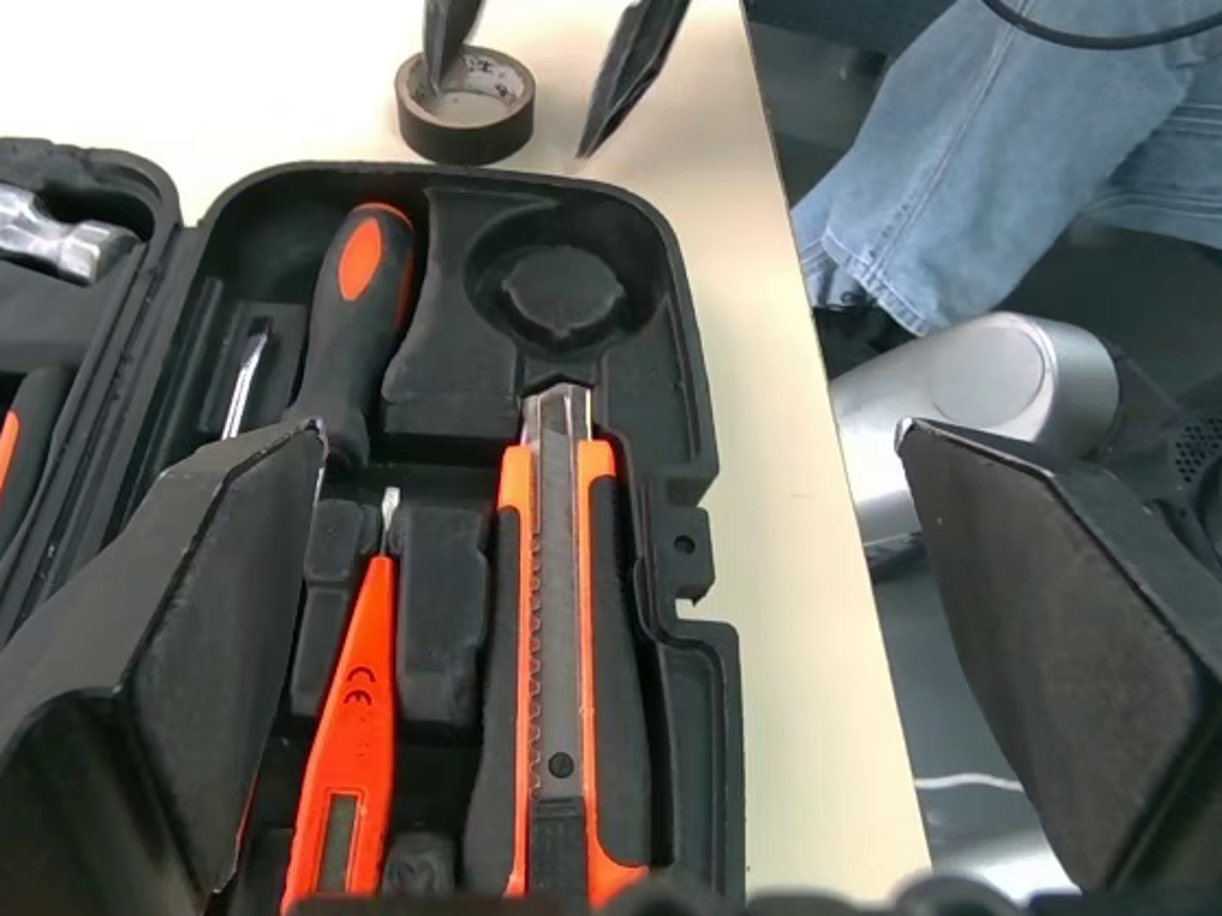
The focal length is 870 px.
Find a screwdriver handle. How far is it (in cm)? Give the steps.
Pixel: (359, 313)
Edges: (311, 320), (395, 343)
Size in the image = √((395 - 311)² + (343 - 320)²) = 87 px
True size ≈ 2.4 cm
Distance = focal length × true size / size in the image = 870 × 2.4 / 87 = 24.0 cm
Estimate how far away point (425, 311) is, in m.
0.239
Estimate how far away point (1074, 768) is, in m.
0.071
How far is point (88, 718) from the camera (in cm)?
5.8
